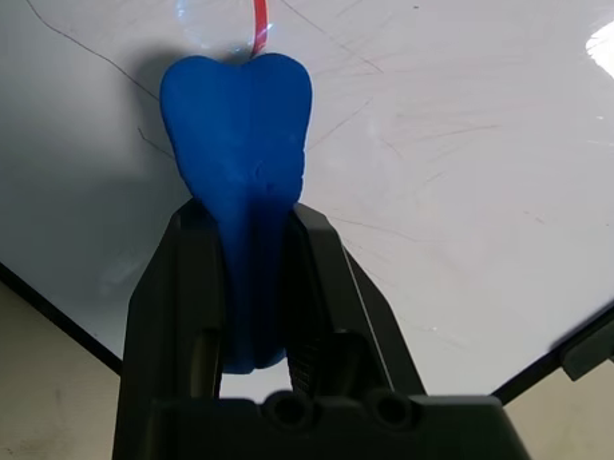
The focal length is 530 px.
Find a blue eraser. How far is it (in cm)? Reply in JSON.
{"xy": [237, 121], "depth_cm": 11.7}
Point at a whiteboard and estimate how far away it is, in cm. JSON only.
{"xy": [490, 174], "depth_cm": 14.4}
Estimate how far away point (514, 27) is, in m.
0.133
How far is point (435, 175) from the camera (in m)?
0.144
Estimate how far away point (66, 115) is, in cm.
14.1
